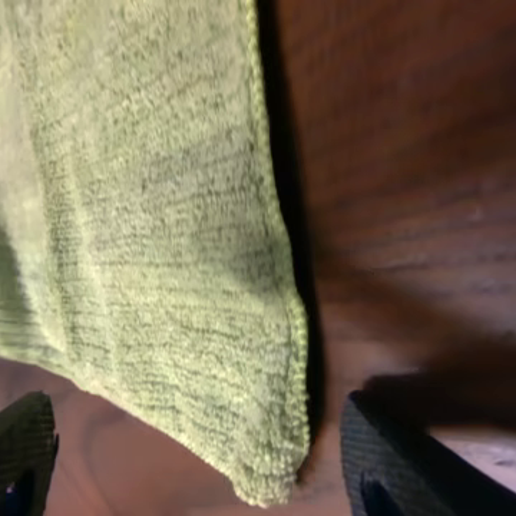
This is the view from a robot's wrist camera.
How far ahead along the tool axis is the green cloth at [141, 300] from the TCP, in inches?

2.4 inches

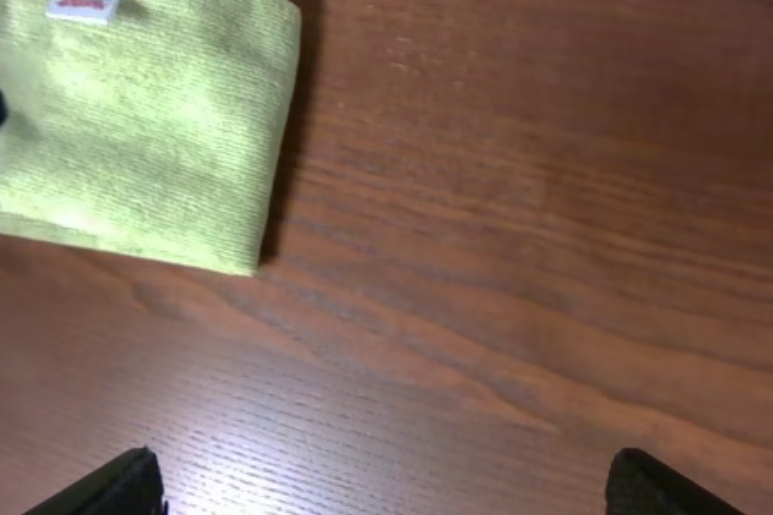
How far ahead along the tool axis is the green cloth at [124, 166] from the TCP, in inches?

6.9 inches

